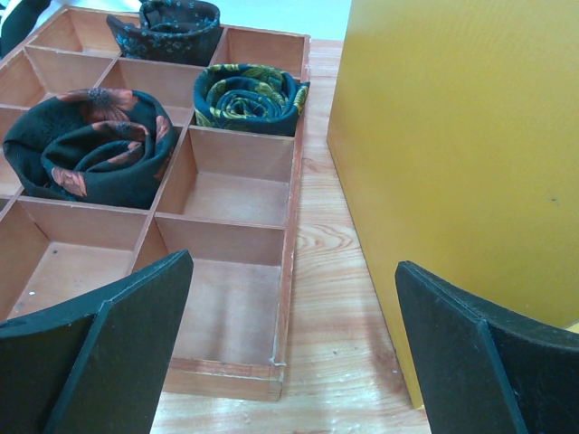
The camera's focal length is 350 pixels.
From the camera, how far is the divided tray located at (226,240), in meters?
0.231 m

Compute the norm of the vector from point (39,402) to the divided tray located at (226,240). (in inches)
6.6 in

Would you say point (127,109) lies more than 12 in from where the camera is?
No

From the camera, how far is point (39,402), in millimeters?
64 mm

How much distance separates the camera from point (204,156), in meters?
0.286 m

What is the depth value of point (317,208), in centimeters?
29.0 cm

